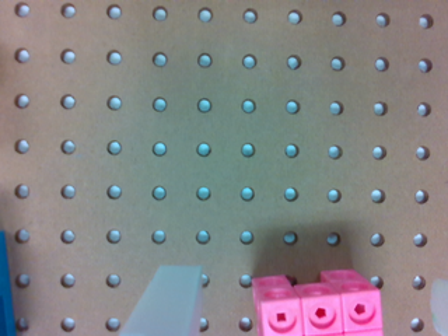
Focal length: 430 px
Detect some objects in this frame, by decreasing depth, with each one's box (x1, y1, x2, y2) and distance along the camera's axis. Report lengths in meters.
1. pink plastic block: [321, 269, 368, 283], 0.232 m
2. blue plastic object: [0, 231, 17, 336], 0.227 m
3. pink plastic block: [332, 280, 382, 333], 0.208 m
4. pink plastic block: [294, 283, 343, 336], 0.205 m
5. pink plastic block: [252, 277, 302, 336], 0.204 m

